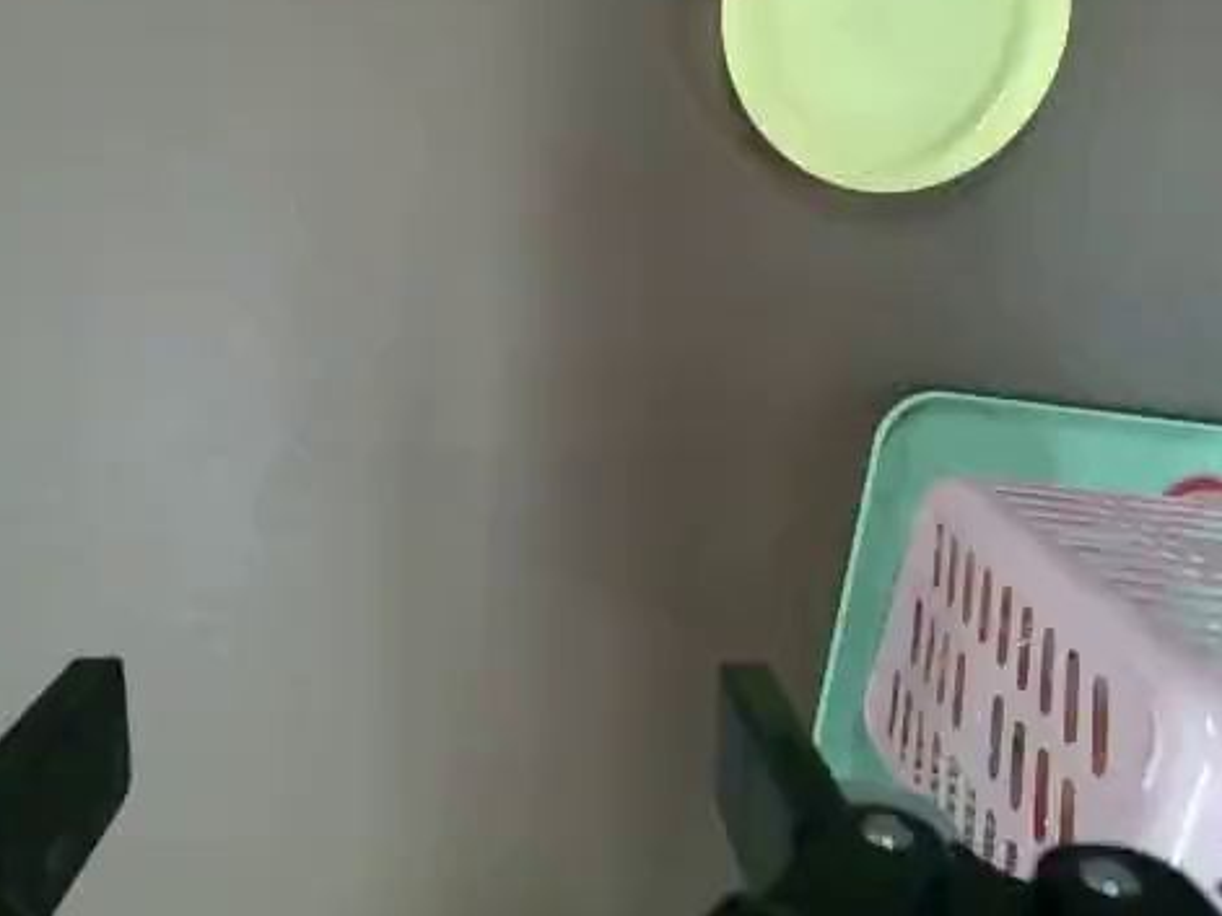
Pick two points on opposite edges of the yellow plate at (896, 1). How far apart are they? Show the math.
Real size ≈ 18.8 cm
Opposite edges: (719, 7), (1070, 7)
Apparent size = 1070 − 719 = 351 px
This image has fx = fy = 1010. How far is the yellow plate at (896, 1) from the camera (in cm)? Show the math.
Distance from the camera = focal length × real size / apparent size = 1010 × 18.8 / 351 = 54.1 cm
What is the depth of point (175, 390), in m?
0.56
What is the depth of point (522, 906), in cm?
62.0
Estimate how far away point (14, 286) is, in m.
0.54
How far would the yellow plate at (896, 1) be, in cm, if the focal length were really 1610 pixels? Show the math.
Distance from the camera = focal length × real size / apparent size = 1610 × 18.8 / 351 = 86.2 cm
